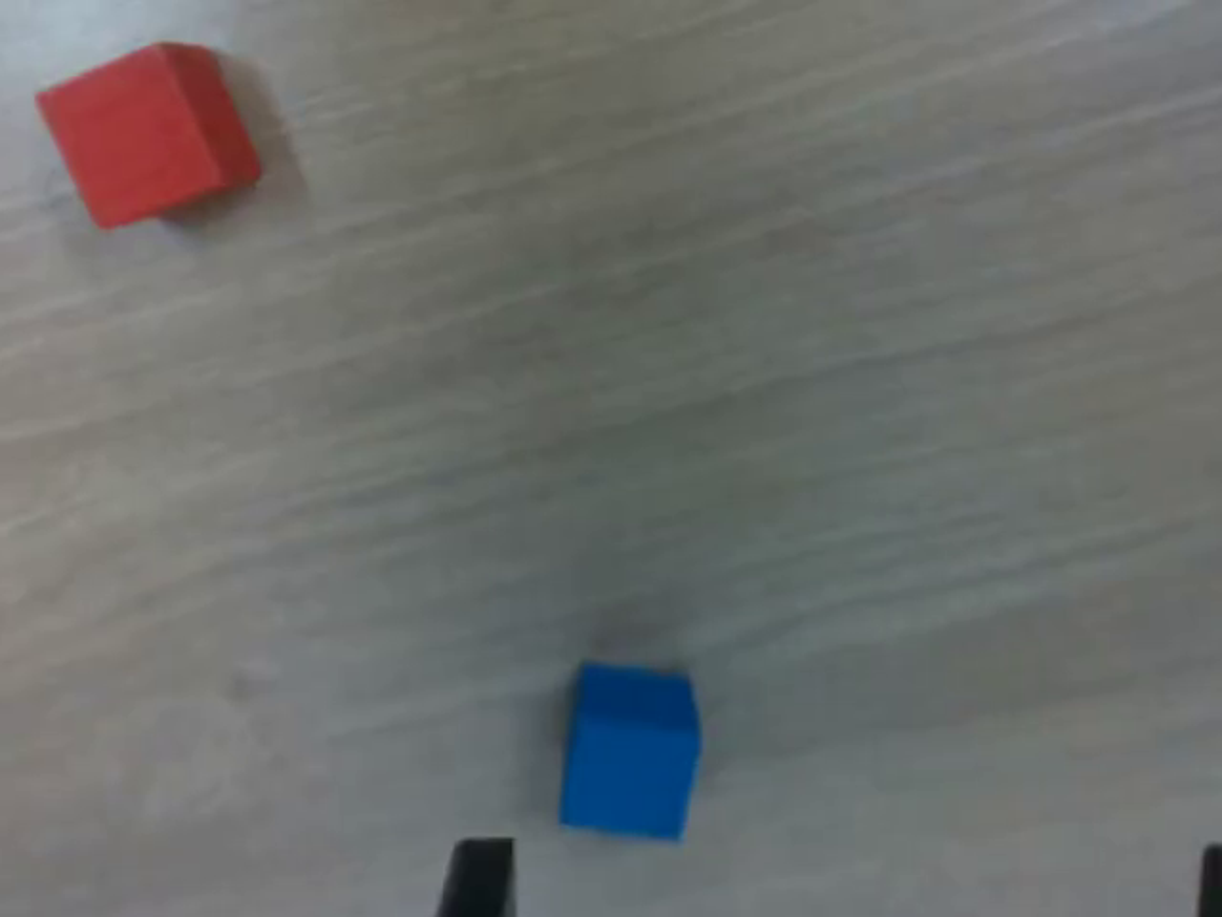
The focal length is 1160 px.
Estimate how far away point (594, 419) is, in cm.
24.7
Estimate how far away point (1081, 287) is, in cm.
24.1
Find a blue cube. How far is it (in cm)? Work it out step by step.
Pixel: (634, 734)
Opposite edges: (623, 831), (644, 668)
Apparent size = √((644 − 623)² + (831 − 668)²) = 164 px
Real size ≈ 3.5 cm
Distance from the camera = focal length × real size / apparent size = 1160 × 3.5 / 164 = 24.8 cm
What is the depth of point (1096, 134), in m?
0.233
